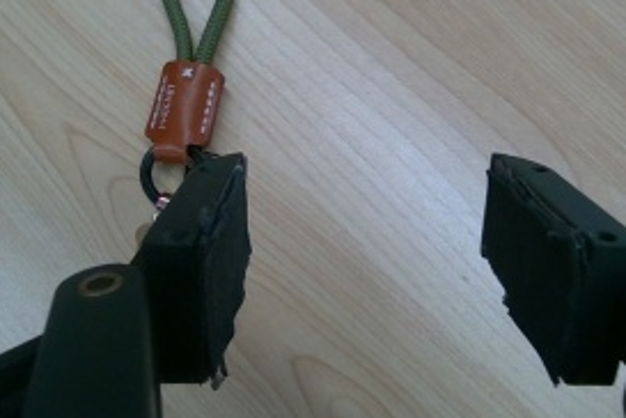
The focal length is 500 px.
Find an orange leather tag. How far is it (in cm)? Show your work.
Position in the image: (191, 81)
Opposite edges: (171, 161), (195, 63)
Size in pixels = sqrt((195 - 171)^2 + (161 - 63)^2) = 101 px
Actual size: about 3.9 cm
Depth = focal length * actual size / size in pixels = 500 * 3.9 / 101 = 19.3 cm
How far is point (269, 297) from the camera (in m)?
0.19
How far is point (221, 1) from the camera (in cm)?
20.7
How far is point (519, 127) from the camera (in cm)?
20.2
